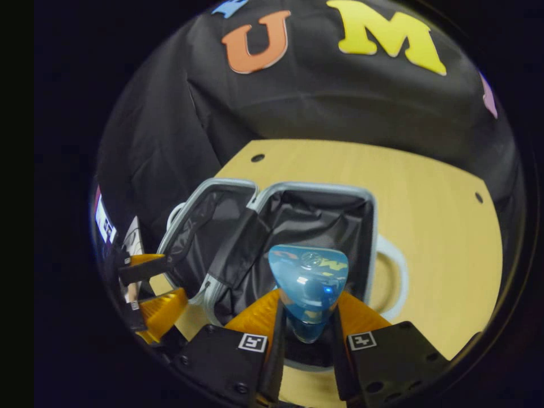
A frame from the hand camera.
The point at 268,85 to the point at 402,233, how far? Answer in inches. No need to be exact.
26 inches
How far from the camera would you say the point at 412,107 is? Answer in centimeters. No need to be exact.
42 centimeters
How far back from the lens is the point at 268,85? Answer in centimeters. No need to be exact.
55 centimeters
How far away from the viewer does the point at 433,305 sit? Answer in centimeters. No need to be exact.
18 centimeters
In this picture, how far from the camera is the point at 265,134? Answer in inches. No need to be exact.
28 inches
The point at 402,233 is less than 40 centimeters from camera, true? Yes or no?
yes
